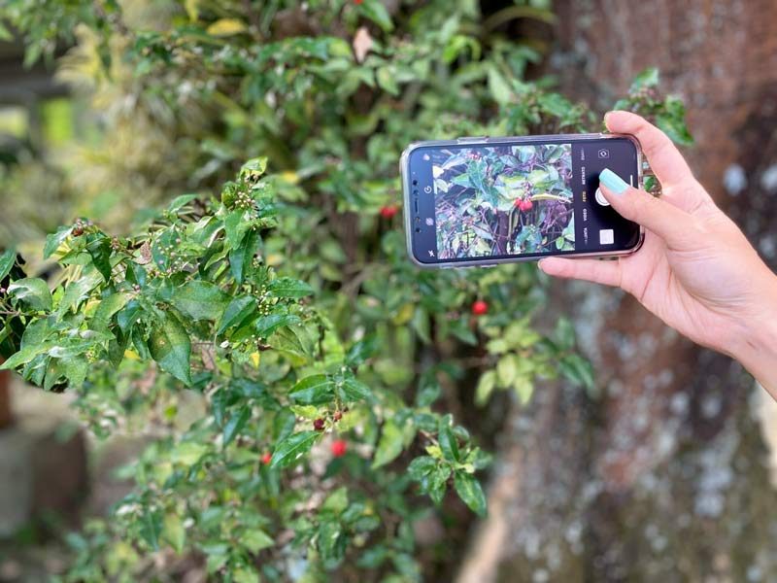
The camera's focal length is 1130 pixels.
more distant of the green leaf near (x=172, y=348) / the phone frame: The phone frame.
depth of the black smartphone near (x=517, y=198): 0.736m.
camera-nearest of point (x=279, y=252) and point (x=775, y=357): Point (x=775, y=357).
camera-nearest of point (x=55, y=339) and point (x=140, y=417): Point (x=55, y=339).
